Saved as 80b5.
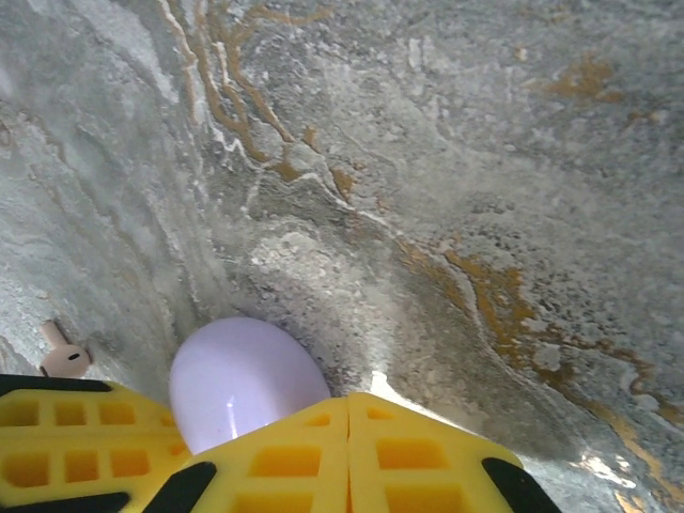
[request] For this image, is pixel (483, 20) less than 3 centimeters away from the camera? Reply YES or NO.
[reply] NO
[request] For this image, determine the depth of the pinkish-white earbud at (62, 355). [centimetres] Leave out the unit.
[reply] 16.6
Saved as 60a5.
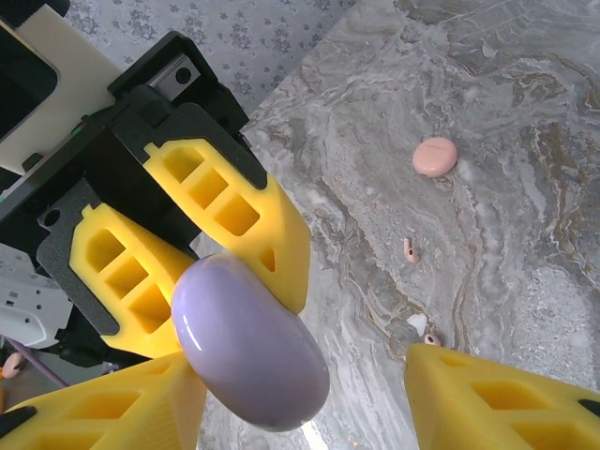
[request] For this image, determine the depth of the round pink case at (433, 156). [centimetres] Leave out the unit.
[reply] 41.4
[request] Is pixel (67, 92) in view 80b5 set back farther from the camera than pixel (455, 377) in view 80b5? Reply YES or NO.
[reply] YES
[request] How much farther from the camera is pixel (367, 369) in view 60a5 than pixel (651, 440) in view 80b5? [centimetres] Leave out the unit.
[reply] 28.9
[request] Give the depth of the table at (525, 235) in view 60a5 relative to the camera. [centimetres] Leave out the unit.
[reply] 34.0
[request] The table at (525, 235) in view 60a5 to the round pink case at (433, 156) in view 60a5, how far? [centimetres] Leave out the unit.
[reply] 13.0
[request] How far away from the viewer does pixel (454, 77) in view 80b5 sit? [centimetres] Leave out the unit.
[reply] 7.6
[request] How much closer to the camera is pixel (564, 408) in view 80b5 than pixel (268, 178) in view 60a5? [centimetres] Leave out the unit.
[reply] 2.5
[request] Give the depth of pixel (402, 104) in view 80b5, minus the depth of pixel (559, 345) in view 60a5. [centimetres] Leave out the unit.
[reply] -20.7
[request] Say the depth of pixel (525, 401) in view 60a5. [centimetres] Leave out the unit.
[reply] 6.8
